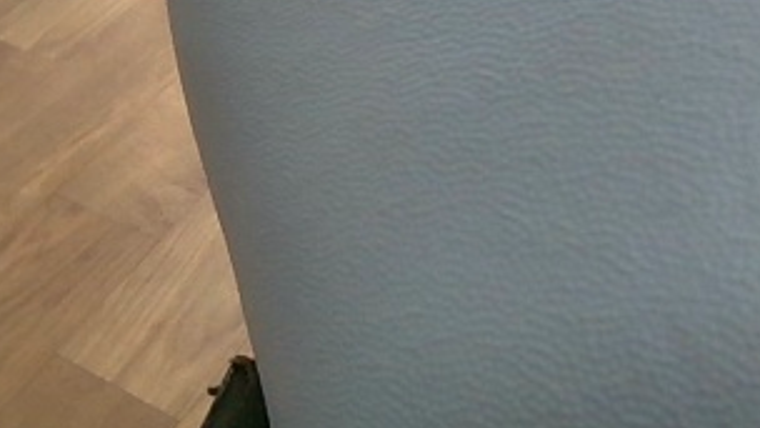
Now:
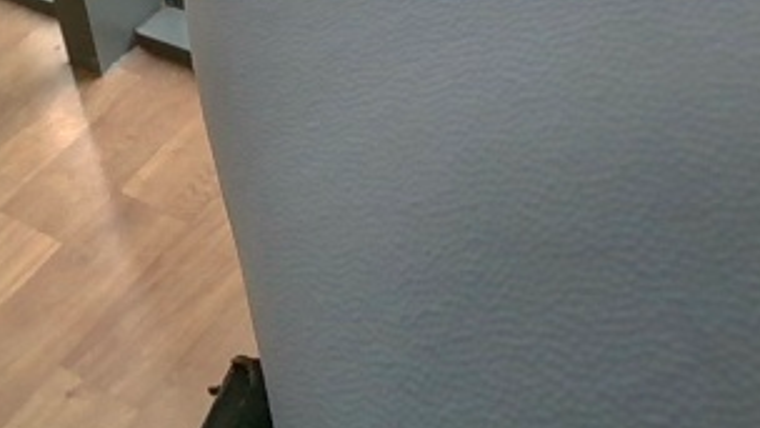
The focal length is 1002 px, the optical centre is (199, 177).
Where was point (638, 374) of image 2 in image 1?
moved
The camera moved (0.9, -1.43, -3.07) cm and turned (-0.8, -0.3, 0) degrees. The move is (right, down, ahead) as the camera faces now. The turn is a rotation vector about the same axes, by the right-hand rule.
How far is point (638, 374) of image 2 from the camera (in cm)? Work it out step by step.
Same point in image 1: it moved, so can't triangulate
Depth ~ 6.2 cm
